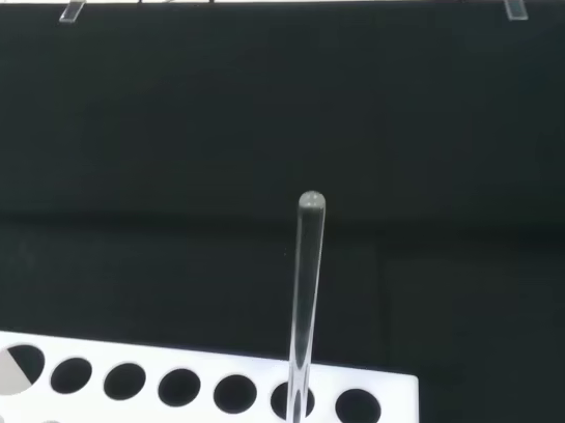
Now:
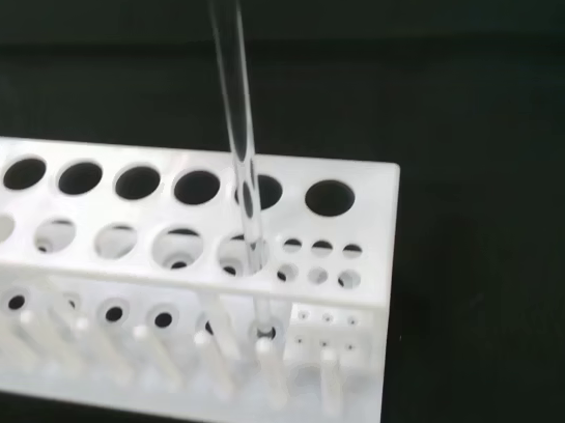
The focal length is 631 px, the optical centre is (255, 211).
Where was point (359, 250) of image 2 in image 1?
out of view
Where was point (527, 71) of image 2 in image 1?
[504, 257]
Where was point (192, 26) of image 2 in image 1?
[200, 198]
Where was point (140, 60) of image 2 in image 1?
[153, 231]
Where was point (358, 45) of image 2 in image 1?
[353, 224]
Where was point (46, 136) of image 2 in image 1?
[64, 306]
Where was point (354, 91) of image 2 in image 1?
[352, 270]
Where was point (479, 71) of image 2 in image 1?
[462, 255]
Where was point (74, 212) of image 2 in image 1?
[122, 417]
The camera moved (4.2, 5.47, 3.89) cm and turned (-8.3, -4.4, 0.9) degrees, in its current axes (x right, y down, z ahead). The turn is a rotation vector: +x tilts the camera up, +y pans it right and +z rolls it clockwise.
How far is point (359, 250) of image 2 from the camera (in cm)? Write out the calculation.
Match in image 1: out of view, so can't triangulate
Estimated depth ≈ 26.1 cm
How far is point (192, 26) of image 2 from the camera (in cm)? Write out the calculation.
Match in image 1: (200, 198)
Lens distortion: small
Corrected for the turn = (200, 198) rotated by (8.3, 4.4, -0.9) degrees = (247, 106)
Disparity in y = 106 - 26 = 80 px
Pixels from centre = 106 - 211 = -105 px
Depth = (focal length · move down - pixels from centre · move ahead) / disparity = (631 · 5.47 - (-105) · 3.89) / 80 = (3451.57 - (-408.45)) / 80 = 3860.02 / 80 = 48.3 cm
